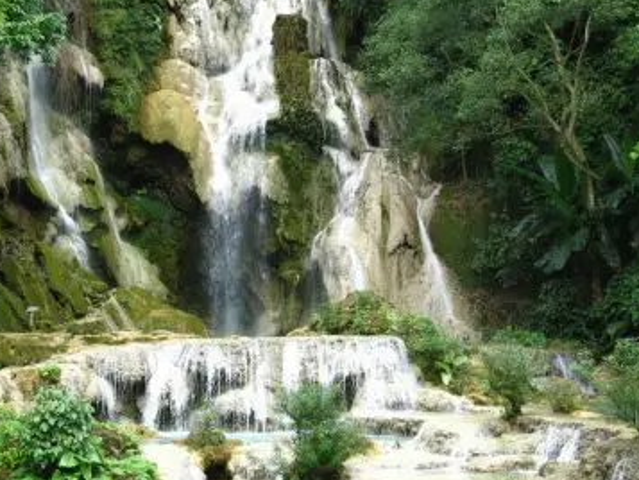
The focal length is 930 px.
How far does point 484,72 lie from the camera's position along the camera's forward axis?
60.7 feet

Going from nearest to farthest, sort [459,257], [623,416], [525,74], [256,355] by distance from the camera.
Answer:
1. [623,416]
2. [256,355]
3. [525,74]
4. [459,257]

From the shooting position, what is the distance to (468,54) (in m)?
19.6

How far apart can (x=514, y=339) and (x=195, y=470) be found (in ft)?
33.1

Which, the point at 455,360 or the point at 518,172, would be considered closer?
the point at 455,360

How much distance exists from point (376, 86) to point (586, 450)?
15.4 metres

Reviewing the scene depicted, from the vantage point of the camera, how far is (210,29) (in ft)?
80.5

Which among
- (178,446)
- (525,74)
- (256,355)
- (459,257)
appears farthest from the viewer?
(459,257)

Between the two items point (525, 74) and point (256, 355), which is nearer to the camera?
point (256, 355)

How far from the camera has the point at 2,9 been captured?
14526 mm

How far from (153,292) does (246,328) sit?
237 cm

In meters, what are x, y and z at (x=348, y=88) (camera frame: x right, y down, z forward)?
(0.72, -3.92, 24.16)

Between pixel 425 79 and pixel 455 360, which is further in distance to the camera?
pixel 425 79

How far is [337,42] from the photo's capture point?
86.0ft

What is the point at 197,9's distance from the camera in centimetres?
2466

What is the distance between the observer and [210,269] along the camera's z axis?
21.3 metres

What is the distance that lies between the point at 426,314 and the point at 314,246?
297 centimetres

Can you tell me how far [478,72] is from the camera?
18.6 m

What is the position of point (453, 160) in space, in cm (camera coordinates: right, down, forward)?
(336, -201, 2369)

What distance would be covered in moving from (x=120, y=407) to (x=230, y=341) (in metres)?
2.03

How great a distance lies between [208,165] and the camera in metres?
21.5

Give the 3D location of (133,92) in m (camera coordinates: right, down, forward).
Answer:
(-4.52, -3.59, 22.20)

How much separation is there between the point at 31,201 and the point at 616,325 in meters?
11.9
